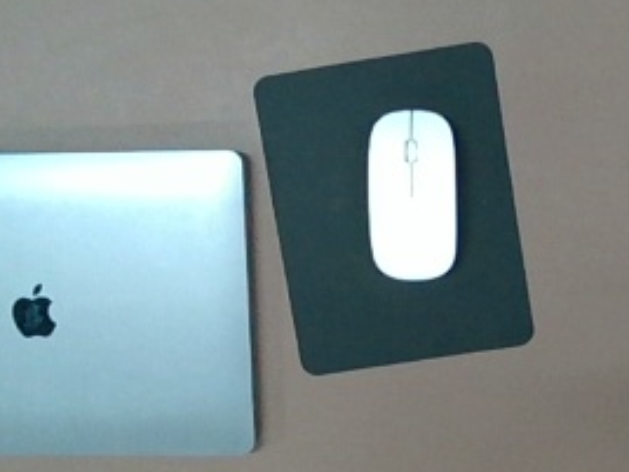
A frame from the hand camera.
point (x=34, y=1) camera range - 0.662 m.
distance from camera to point (x=179, y=99) - 0.648 m.
point (x=109, y=383) distance from viewpoint - 0.666 m.
